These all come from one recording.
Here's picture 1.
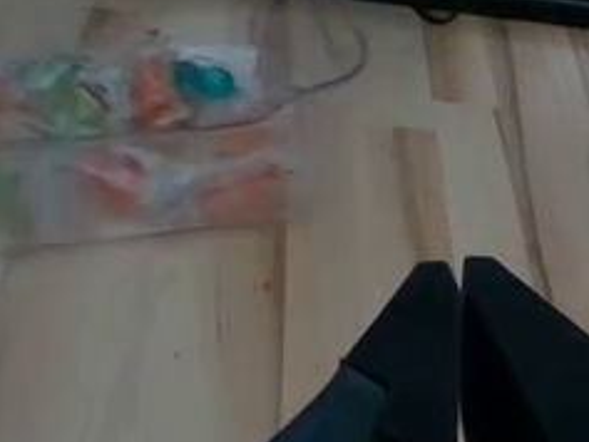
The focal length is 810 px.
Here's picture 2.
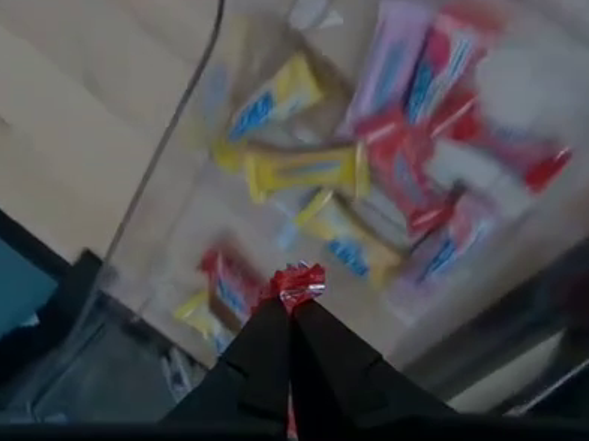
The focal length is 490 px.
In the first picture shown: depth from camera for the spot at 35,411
about 368 mm

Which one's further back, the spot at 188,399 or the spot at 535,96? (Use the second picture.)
the spot at 535,96

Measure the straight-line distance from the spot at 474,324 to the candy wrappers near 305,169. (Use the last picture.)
about 126 mm

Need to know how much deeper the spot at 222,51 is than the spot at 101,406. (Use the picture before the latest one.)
about 163 mm

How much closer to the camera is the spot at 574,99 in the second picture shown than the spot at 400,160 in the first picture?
263 mm

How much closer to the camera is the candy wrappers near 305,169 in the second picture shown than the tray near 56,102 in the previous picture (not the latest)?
239 mm

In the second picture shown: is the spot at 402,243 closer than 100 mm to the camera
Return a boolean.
false

